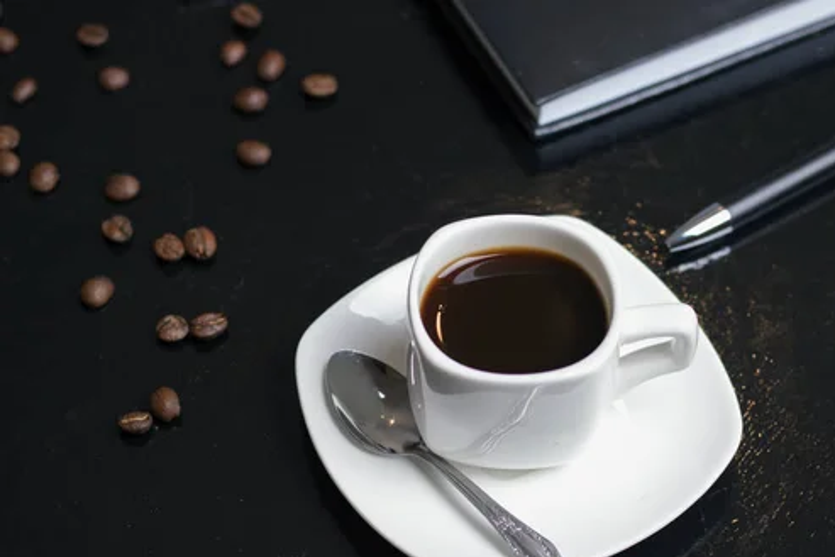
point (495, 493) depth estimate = 0.560m
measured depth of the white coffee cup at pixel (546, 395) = 0.523m
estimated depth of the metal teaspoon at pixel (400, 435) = 0.564m
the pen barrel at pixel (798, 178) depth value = 0.651m
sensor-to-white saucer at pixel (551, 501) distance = 0.558m
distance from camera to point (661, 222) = 0.649m
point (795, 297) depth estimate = 0.630m
